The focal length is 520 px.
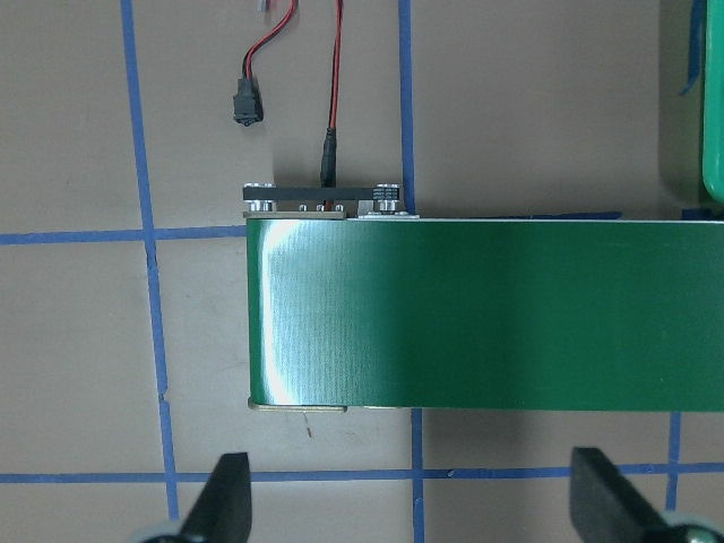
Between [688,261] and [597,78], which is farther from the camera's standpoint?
[597,78]

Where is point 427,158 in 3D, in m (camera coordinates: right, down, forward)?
(0.055, -0.101, 0.462)

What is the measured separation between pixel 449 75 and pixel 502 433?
329 mm

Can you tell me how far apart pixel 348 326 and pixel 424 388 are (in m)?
0.077

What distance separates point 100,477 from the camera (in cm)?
51.6

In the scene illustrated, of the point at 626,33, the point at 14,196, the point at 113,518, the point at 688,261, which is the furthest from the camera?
the point at 113,518

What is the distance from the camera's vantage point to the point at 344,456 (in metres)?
0.503

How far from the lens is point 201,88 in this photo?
46.1cm

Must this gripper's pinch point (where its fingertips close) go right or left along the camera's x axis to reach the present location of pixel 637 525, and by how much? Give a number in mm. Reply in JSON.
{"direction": "right", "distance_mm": 45}

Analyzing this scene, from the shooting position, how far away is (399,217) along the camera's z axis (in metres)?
0.400

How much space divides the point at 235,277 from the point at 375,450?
210 mm

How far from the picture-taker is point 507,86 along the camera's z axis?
0.451 m

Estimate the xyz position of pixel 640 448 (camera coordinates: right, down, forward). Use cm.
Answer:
(25.8, 16.4, 49.1)

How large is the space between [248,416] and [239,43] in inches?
13.37

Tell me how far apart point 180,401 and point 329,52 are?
349mm

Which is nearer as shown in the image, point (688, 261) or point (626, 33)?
point (688, 261)

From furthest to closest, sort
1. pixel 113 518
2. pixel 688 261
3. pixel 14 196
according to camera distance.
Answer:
pixel 113 518
pixel 14 196
pixel 688 261

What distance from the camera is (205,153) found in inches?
18.44

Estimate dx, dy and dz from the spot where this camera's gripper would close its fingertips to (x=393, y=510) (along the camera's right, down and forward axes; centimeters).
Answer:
(1.5, 17.3, 34.9)

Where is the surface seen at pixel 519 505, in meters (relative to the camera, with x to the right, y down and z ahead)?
(0.148, 0.222, 0.503)

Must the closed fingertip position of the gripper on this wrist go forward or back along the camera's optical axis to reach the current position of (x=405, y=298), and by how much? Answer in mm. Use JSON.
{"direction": "forward", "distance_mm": 245}

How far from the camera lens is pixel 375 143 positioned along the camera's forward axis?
461 mm

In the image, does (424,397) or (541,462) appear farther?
(541,462)

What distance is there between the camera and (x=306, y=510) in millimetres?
512

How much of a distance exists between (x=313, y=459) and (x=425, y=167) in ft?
0.965

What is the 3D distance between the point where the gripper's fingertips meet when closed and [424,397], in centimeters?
25.7

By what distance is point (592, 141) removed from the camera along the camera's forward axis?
0.455 meters
